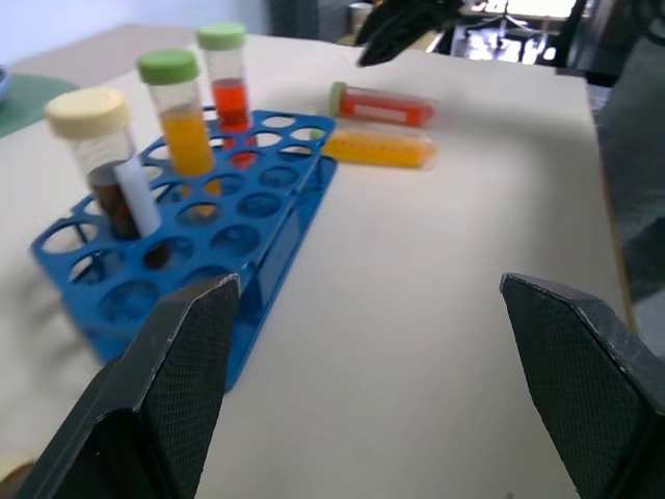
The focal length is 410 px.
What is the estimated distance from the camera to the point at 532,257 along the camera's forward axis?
28.5cm

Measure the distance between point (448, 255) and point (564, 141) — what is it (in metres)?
0.234

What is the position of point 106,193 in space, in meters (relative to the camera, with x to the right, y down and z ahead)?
(-0.110, -0.028, 0.197)

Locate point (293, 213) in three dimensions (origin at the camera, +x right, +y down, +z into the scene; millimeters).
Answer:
(-26, -24, 266)

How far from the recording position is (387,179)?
359mm

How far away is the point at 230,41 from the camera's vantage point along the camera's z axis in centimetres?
28.1

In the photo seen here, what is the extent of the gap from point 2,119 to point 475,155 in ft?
1.656

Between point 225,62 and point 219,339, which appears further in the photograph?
point 225,62

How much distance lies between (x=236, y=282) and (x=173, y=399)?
39 mm

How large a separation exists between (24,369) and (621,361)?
265mm

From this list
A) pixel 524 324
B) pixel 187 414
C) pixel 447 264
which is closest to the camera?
pixel 187 414

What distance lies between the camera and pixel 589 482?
2.68 inches

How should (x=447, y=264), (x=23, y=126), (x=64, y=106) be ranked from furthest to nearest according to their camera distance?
1. (x=23, y=126)
2. (x=447, y=264)
3. (x=64, y=106)

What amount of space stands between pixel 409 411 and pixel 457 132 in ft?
1.035

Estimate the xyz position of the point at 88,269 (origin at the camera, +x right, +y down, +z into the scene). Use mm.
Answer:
(-140, 11, 233)

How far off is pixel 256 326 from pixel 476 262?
0.502 ft

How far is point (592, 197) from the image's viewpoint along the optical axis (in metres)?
0.341

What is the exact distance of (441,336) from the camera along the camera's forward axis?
0.233m

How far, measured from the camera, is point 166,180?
0.861 feet

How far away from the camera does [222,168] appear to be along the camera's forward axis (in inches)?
10.84

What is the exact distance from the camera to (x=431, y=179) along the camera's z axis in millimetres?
359
